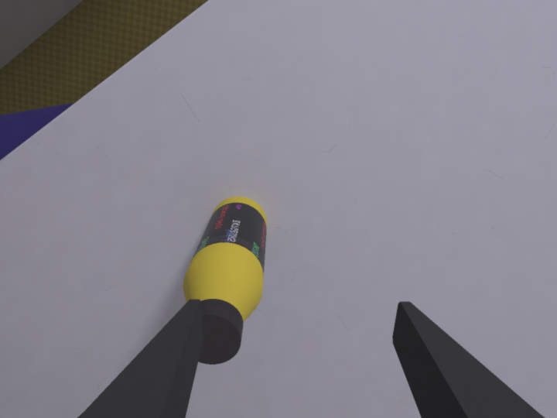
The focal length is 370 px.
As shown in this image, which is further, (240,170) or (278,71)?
(240,170)

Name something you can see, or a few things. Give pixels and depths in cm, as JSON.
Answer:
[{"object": "bottle", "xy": [227, 275], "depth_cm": 20.3}]

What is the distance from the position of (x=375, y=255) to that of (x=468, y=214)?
3.36 inches

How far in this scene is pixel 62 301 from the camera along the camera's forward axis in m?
0.346

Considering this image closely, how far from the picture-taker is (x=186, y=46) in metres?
0.269

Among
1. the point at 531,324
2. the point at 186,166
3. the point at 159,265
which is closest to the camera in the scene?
the point at 186,166

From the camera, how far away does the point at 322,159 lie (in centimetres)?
29.9

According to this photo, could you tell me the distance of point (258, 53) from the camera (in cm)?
27.1

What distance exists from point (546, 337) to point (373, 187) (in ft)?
0.785

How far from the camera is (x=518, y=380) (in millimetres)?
382

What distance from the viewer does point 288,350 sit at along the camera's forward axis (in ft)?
1.204

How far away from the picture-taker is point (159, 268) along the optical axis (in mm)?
334

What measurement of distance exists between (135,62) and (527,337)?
16.89 inches

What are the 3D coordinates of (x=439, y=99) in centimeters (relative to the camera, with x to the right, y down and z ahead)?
(12.3, -8.4, 28.3)

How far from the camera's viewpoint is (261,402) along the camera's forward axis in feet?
1.284

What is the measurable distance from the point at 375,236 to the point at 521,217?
0.411ft

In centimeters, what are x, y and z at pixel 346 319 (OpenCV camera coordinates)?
(6.5, 10.5, 35.4)

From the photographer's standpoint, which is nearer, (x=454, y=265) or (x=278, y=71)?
(x=278, y=71)
